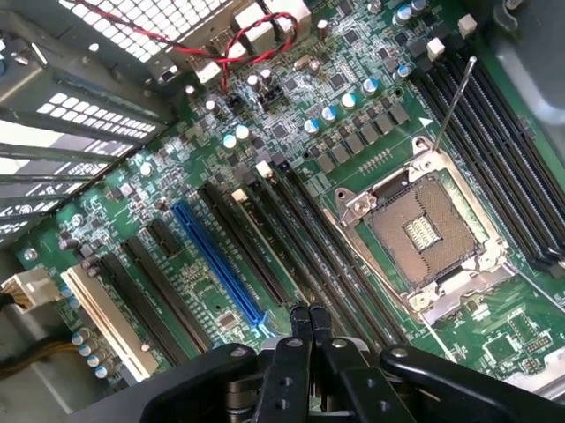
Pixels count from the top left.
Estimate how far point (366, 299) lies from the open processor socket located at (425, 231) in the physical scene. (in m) 0.056 m.
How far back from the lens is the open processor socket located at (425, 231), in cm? 21.4 cm.
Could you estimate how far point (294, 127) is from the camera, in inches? 8.4 in.
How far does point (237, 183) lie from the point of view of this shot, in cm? 21.9 cm.
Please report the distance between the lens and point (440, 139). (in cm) 20.9 cm.
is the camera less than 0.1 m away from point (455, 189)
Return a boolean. False
